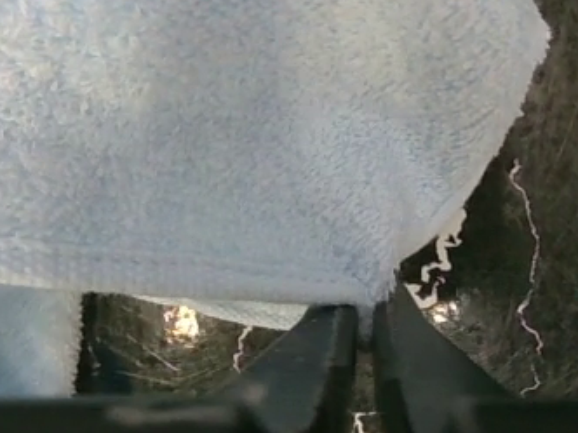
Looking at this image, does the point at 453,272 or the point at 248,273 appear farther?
the point at 453,272

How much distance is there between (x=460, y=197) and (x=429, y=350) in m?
0.051

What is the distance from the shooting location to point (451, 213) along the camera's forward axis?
0.458ft

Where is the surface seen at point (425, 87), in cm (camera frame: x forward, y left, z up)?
(13.0, -2.7, 2.5)

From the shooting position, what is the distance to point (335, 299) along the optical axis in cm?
12.9

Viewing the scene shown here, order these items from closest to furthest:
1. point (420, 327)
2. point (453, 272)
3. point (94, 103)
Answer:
point (420, 327) < point (94, 103) < point (453, 272)

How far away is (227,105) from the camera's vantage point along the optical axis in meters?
0.129

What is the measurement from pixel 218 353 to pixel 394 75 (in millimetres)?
82

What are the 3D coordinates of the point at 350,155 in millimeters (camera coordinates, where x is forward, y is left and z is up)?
(131, -12, 12)

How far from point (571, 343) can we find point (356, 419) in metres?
0.056

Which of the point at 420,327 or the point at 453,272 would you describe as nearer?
the point at 420,327

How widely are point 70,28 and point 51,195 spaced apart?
3.0 cm

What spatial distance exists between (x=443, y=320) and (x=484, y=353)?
1.4 centimetres

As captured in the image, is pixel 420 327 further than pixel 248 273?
No

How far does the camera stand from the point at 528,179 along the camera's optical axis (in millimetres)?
145

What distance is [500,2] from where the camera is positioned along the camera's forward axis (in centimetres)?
12.6

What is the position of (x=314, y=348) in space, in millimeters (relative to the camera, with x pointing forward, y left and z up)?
(99, -4, -19)

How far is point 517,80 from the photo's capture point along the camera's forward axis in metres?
0.132

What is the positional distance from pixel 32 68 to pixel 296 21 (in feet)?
0.156

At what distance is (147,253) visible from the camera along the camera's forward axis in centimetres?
13.2

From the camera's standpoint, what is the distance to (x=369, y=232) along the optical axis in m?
0.130

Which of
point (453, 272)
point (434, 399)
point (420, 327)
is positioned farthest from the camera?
point (453, 272)

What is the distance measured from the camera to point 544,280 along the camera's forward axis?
0.153 meters
